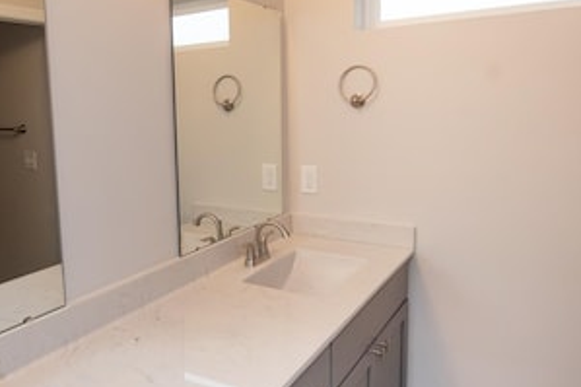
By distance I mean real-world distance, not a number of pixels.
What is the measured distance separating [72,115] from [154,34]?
428 mm

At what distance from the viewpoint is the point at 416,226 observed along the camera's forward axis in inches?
86.0

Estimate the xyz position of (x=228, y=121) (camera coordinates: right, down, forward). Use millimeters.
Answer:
(-267, -297, 1987)

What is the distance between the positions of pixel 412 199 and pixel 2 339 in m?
1.61

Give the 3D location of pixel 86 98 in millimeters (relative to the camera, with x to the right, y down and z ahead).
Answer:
(-579, -269, 1309)

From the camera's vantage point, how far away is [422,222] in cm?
217

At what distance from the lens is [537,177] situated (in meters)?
1.97

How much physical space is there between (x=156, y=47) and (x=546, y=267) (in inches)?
63.5

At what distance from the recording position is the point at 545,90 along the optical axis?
1.91 metres

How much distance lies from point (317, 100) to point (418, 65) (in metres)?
0.45

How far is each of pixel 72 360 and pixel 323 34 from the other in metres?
1.64

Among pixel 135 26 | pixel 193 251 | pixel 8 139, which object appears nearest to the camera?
pixel 8 139

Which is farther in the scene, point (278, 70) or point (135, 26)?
point (278, 70)

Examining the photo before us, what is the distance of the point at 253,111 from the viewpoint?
213cm

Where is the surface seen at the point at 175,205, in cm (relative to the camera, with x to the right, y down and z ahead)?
(-41, 4, 170)

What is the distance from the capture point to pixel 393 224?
2.22 metres

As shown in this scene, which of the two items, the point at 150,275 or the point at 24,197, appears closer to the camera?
the point at 24,197

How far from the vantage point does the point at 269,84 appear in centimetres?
222

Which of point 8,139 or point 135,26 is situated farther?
point 135,26

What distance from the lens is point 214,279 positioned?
186 cm

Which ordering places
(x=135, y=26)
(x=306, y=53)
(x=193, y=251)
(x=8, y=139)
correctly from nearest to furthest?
(x=8, y=139) → (x=135, y=26) → (x=193, y=251) → (x=306, y=53)

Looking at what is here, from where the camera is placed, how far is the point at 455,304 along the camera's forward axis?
218 cm

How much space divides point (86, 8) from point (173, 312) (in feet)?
3.09
